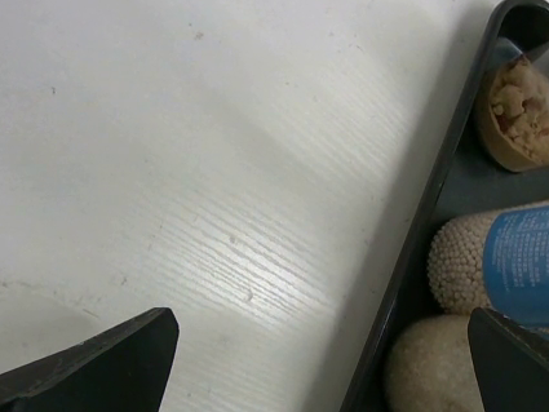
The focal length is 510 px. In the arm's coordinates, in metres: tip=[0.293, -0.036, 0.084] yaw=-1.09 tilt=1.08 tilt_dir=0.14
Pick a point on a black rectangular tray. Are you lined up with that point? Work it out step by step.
Black rectangular tray: at (465, 185)
Spot straight below the gripper: (234, 319)
Error right in the image ≈ 0.132 m
Error up in the image ≈ 0.073 m
Image right, in the arm's axes = (cos(yaw), sin(yaw)) = (cos(-1.09), sin(-1.09)) = (0.462, -0.887)
Image up, in the arm's axes = (-sin(yaw), cos(yaw)) = (0.887, 0.462)
Move = error right × image right + error up × image up = 0.132 × (0.462, -0.887) + 0.073 × (0.887, 0.462) = (0.126, -0.083) m
Target = tip + move = (0.293, -0.036) + (0.126, -0.083) = (0.419, -0.119) m
Length of the move = √(0.126² + (-0.083)²) = 0.151 m
Lined up (within 0.02 m)? 0.151 ≥ 0.02, so no
